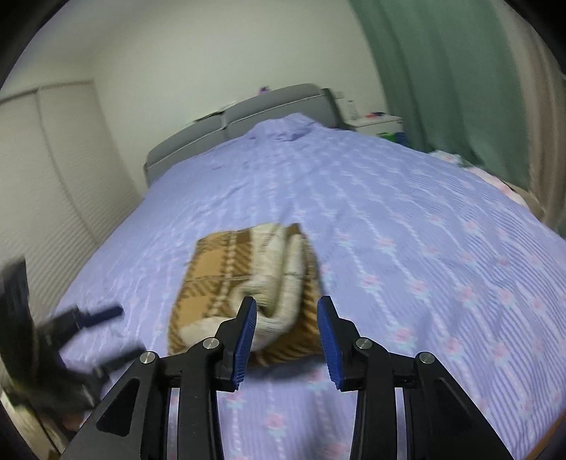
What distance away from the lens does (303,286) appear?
232 mm

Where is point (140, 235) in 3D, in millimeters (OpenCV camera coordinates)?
(-558, -37, 709)

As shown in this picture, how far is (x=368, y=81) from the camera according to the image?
5.162 ft

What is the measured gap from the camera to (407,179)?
1.351 ft

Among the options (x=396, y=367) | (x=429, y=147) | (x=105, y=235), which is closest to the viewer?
(x=396, y=367)

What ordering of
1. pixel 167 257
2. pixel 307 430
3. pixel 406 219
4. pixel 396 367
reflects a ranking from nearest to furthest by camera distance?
pixel 396 367 → pixel 307 430 → pixel 406 219 → pixel 167 257

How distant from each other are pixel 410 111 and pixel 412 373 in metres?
1.939

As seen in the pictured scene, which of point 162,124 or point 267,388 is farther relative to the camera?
point 162,124

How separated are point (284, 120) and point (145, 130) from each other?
1.606 m

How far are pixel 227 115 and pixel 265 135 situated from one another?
27.79 inches

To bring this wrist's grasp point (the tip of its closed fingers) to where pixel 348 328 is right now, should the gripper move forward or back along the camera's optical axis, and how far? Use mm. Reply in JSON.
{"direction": "back", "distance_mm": 41}

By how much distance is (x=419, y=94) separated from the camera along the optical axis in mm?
1077

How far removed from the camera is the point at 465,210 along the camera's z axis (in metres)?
0.283

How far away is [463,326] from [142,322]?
487 millimetres

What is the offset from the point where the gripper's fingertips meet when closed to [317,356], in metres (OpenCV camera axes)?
(0.032, 0.081, 0.081)

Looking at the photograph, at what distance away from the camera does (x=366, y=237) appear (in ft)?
1.052

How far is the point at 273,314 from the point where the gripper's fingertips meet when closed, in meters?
0.074

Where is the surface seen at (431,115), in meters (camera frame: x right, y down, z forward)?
(1.028, -0.918, 1.082)

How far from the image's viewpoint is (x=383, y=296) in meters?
0.239

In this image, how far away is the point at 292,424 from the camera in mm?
159

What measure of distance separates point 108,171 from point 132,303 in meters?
2.178

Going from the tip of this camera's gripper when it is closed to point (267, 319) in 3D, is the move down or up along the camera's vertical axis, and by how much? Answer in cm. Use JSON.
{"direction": "down", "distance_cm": 3.1}

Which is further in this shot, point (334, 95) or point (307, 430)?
point (334, 95)

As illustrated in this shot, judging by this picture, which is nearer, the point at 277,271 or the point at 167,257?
the point at 277,271

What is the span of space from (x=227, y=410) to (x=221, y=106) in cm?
219.7

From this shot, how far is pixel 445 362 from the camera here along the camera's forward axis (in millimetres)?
159

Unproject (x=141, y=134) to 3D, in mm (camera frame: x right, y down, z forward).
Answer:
(-1537, -1175, 1736)
